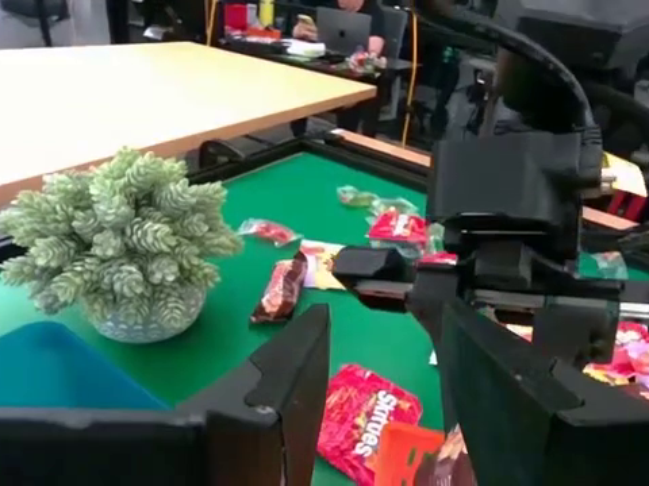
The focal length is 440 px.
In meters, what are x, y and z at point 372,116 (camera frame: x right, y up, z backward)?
(0.255, 0.672, -2.335)

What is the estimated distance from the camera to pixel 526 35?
0.561 ft

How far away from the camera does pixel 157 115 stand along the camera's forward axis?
0.756m

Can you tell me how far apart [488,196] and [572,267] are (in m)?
0.062

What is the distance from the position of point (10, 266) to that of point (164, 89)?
71.4 cm

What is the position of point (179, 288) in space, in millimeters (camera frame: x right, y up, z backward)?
(-101, -31, -304)

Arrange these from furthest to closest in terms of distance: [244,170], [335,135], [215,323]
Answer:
1. [335,135]
2. [244,170]
3. [215,323]

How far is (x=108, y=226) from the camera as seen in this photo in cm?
27.7

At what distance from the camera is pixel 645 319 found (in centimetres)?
17.6

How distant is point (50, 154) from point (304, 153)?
380 mm

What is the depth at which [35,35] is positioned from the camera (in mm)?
3469

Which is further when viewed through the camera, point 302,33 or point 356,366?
point 302,33

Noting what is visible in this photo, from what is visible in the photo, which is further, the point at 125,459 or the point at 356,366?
the point at 356,366

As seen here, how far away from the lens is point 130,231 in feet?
0.922

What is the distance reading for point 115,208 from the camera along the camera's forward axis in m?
0.274

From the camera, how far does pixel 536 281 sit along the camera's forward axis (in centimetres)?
19.3

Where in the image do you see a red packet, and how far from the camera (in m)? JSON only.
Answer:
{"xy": [357, 413], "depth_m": 0.307}

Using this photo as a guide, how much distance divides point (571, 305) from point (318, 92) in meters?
0.957
